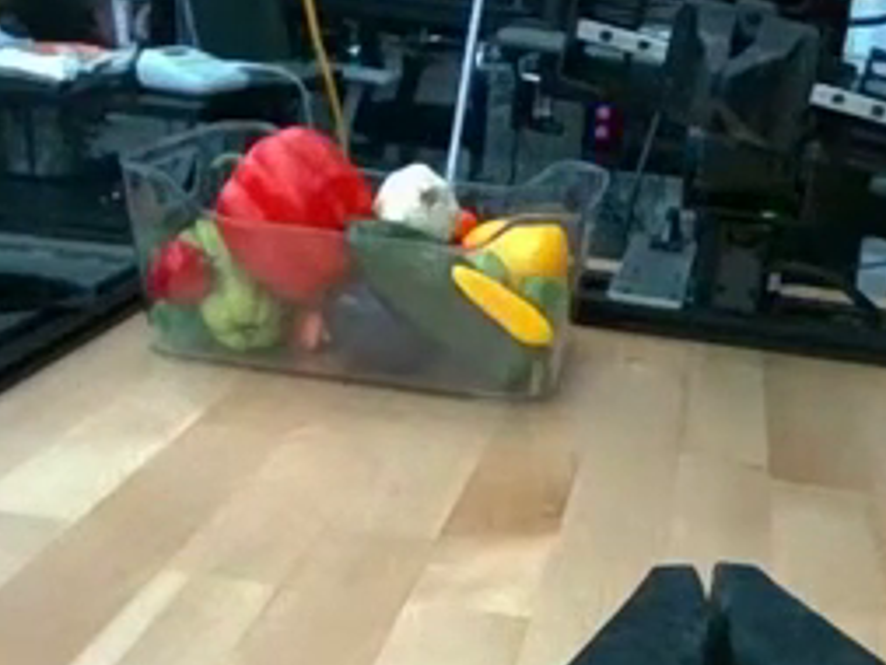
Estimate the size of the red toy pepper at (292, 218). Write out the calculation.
Real size ≈ 8.5 cm
Edges: (249, 272), (343, 155)
Size in pixels = √((343 - 249)² + (272 - 155)²) = 150 px
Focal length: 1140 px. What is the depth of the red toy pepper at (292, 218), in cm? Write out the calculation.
Distance from the camera = focal length × real size / size in pixels = 1140 × 8.5 / 150 = 64.6 cm
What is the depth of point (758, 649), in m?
0.085
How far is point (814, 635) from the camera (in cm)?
8.5
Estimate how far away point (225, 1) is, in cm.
272.2
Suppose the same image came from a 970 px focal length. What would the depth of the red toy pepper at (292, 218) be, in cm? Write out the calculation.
Distance from the camera = focal length × real size / size in pixels = 970 × 8.5 / 150 = 55.0 cm
